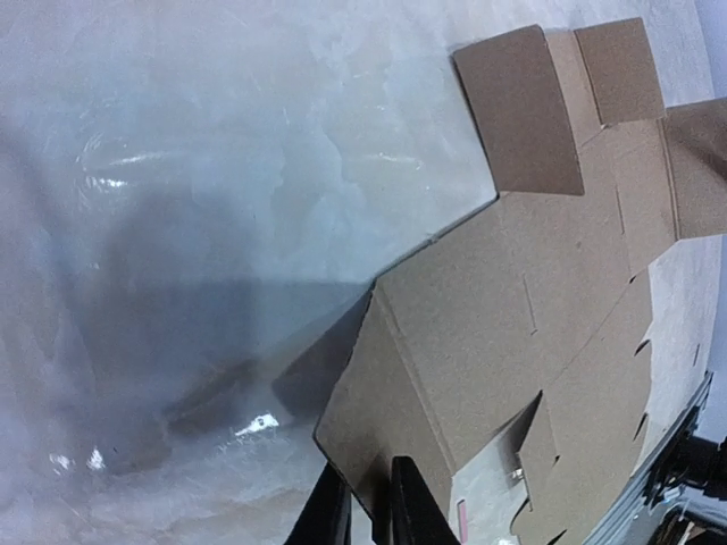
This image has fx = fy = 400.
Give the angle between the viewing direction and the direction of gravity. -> 31°
